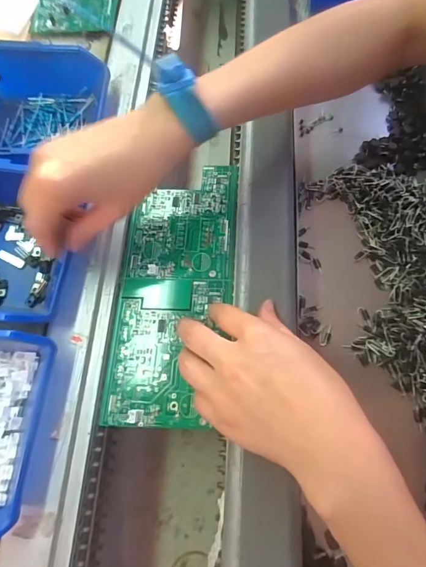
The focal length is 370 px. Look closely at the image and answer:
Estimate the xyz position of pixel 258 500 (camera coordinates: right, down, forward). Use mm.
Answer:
(33, 136, 277)

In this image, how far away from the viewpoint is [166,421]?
1.000 feet

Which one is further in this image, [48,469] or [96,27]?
[96,27]

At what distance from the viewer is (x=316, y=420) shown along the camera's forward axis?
213mm

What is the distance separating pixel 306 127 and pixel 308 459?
32.3 centimetres

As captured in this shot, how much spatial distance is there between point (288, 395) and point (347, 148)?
35.2 centimetres

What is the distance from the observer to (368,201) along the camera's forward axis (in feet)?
1.16

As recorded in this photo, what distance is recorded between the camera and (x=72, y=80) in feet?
1.17

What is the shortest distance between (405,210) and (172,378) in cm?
25.8

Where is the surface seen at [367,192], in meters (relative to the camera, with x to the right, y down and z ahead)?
(0.157, -0.095, 0.354)

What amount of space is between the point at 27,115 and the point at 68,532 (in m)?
0.36

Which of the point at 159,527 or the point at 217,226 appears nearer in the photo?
the point at 217,226

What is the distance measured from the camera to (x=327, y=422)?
211mm

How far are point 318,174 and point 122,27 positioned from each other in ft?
0.97

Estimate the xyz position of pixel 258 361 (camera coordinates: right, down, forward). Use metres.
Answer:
(0.029, 0.042, 0.233)

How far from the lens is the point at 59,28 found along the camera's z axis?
0.40 meters

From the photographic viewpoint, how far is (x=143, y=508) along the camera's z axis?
392mm

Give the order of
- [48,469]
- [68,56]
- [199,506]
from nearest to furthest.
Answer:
[48,469], [68,56], [199,506]

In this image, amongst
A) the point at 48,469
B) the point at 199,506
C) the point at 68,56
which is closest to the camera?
the point at 48,469

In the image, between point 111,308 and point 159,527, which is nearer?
point 111,308

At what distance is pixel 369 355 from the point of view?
13.24 inches

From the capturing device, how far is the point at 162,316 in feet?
1.06

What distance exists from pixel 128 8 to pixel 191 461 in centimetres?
48.2
